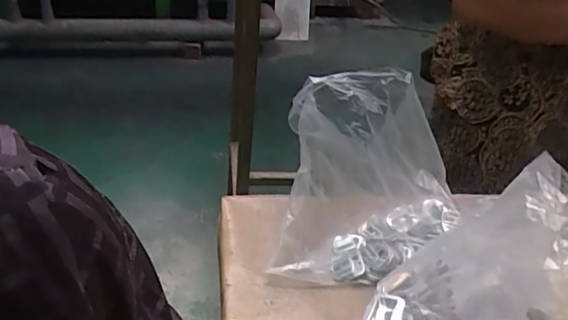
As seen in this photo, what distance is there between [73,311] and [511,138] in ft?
2.608

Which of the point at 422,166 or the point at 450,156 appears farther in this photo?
the point at 450,156

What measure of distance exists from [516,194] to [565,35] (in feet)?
1.402

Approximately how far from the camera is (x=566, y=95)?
85.6 centimetres

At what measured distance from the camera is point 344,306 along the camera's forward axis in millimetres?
573

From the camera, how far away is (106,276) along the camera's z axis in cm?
25.9

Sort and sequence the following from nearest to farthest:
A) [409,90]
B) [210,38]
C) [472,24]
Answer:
1. [409,90]
2. [472,24]
3. [210,38]

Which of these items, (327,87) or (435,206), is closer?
(327,87)

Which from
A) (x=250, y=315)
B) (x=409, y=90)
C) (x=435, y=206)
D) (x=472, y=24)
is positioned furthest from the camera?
(x=472, y=24)

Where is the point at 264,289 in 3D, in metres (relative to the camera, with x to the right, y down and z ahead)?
(-0.023, 0.147, 0.588)

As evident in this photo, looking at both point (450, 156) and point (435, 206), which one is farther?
point (450, 156)

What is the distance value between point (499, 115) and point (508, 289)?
39.7 cm

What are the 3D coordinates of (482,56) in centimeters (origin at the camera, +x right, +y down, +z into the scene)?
(34.5, -18.0, 89.8)

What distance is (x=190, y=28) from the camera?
2.804m

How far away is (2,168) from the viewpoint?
21.6 centimetres

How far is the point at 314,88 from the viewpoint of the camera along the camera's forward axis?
0.588 m

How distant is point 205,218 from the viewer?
1962 millimetres

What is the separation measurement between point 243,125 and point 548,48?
0.773 metres

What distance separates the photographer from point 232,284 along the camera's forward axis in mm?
589

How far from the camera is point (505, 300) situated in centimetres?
53.1

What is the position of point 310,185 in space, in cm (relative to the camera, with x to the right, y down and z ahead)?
(3.2, 3.1, 61.6)

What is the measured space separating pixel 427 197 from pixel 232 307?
11.31 inches

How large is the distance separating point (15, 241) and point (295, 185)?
0.428m
